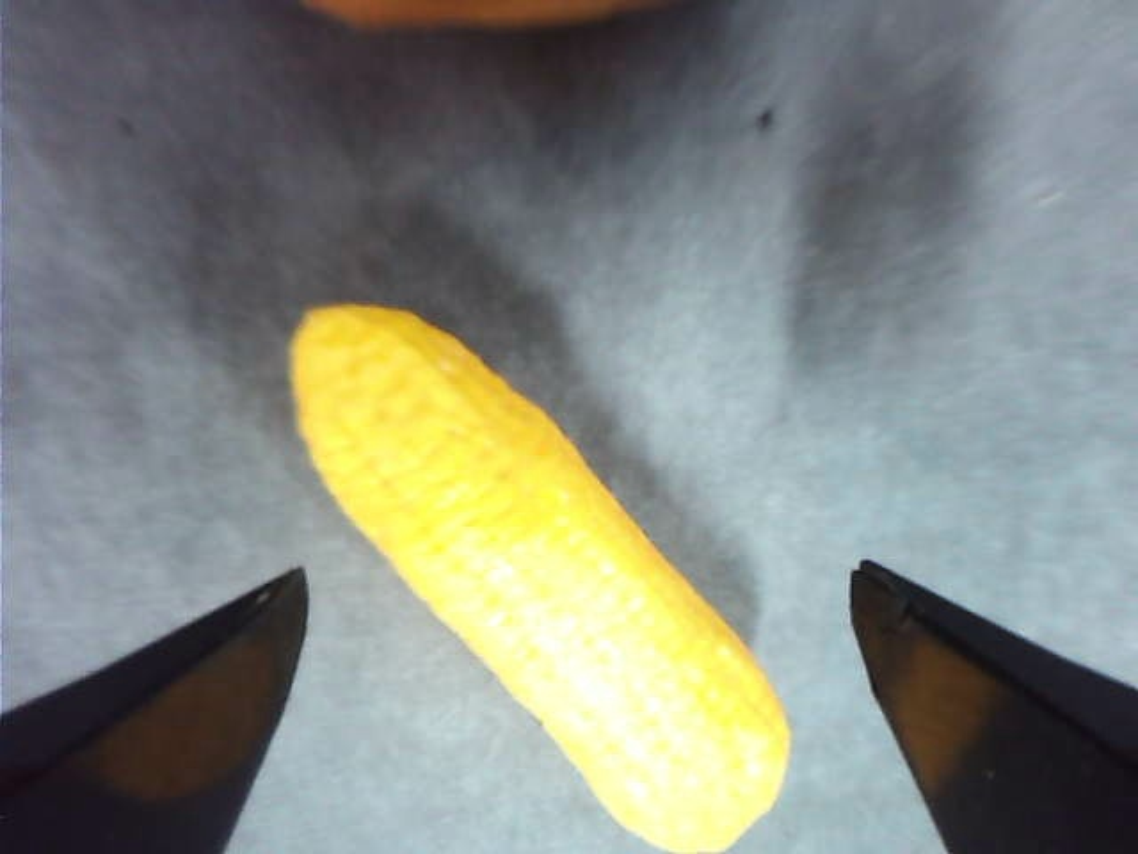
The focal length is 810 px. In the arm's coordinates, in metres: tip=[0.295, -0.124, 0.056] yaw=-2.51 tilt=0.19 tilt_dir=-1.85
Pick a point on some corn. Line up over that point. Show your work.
Corn: at (536, 570)
Going straight down, the gripper lands at: (574, 567)
Offset right in the picture ≈ -0.007 m
Offset up in the picture ≈ 0.000 m
Picture right, in the arm's axes = (cos(yaw), sin(yaw)) = (cos(-2.51), sin(-2.51)) = (-0.807, -0.590)
Picture up, in the arm's axes = (-sin(yaw), cos(yaw)) = (0.590, -0.807)
Move = offset right × picture right + offset up × picture up = -0.007 × (-0.807, -0.590) + 0.000 × (0.590, -0.807) = (0.006, 0.004) m
Goal = tip + move = (0.295, -0.124) + (0.006, 0.004) = (0.301, -0.120) m
Length of the move = √(0.006² + 0.004²) = 0.007 m
Already lined up (within 0.02 m)? 0.007 < 0.02, so yes
